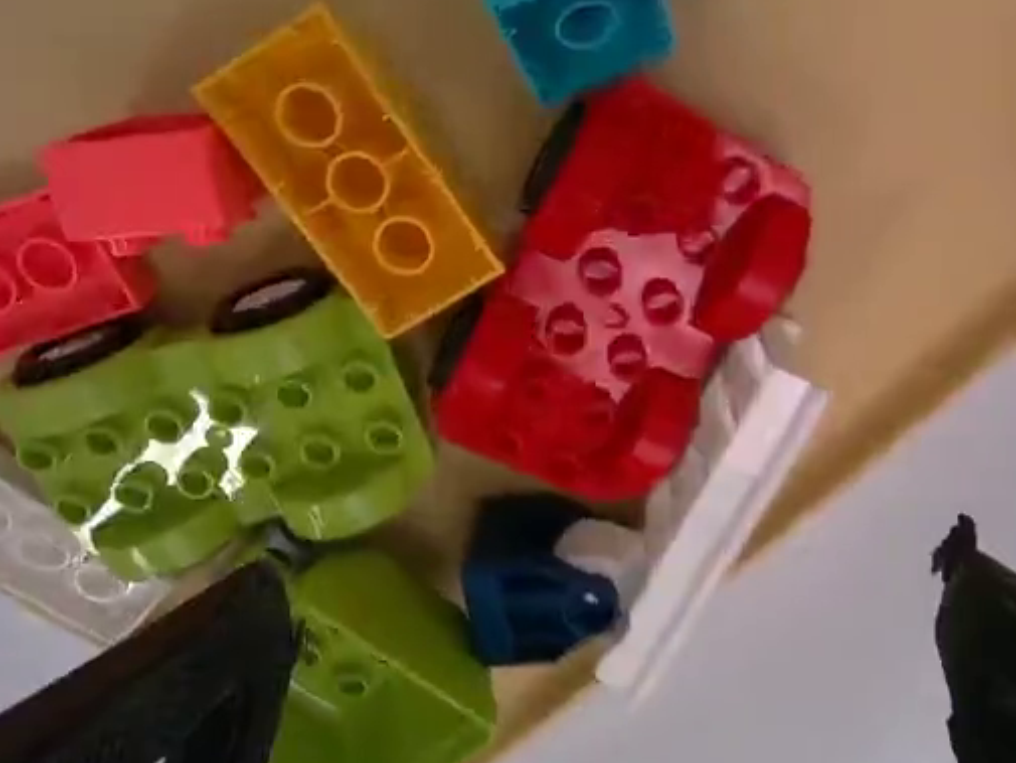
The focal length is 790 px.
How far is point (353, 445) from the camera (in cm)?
18.9
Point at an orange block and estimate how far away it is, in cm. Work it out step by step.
Pixel: (355, 176)
Edge pixels: (256, 44), (458, 298)
Size in pixels = sqrt((458 - 256)^2 + (298 - 44)^2) = 325 px
Actual size: about 6.5 cm
Distance from the camera = focal length * actual size / size in pixels = 790 * 6.5 / 325 = 15.8 cm
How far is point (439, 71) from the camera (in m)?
0.179
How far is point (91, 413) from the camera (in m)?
0.174
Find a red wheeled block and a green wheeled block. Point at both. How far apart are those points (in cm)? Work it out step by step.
Red wheeled block: pixel (606, 307), depth: about 17.7 cm
Green wheeled block: pixel (216, 429), depth: about 18.5 cm
Gap across the image: about 9.7 cm
Depth gap = 18.5 - 17.7 = 0.8 cm
Straight-line distance = sqrt(gap across the image^2 + depth gap^2) = sqrt(9.7^2 + 0.8^2) = 9.7 cm
